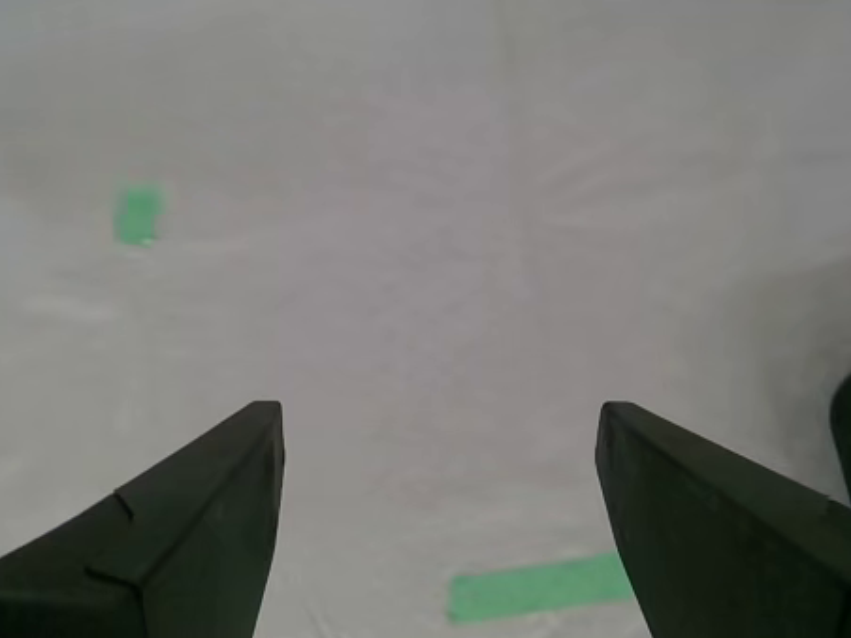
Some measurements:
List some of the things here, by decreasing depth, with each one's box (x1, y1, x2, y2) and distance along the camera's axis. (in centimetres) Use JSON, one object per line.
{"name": "green tape strip", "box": [113, 186, 164, 245], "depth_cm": 33.3}
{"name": "green tape strip", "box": [448, 553, 633, 623], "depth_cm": 30.3}

